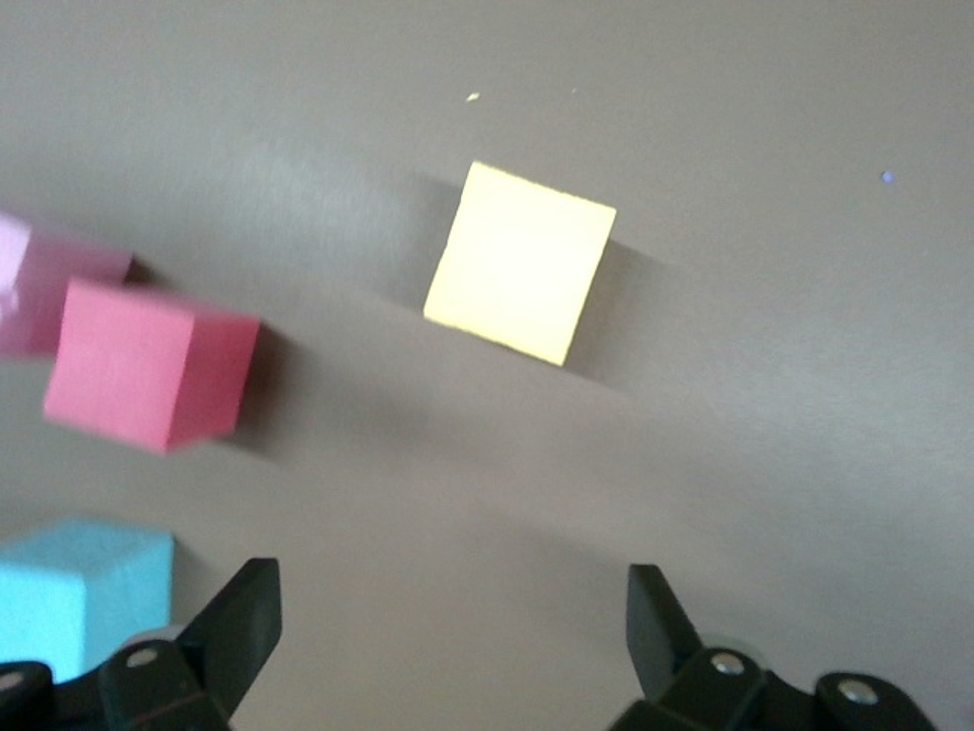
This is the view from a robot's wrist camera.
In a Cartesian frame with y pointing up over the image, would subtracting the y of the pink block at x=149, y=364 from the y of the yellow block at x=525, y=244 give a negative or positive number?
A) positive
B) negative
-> A
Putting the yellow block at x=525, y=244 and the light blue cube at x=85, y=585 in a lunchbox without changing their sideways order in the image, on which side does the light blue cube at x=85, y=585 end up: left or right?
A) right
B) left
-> B
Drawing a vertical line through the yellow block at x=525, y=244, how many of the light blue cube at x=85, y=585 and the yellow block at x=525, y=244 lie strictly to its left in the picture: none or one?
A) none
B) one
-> B
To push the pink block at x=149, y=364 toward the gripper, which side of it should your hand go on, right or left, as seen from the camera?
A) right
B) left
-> B
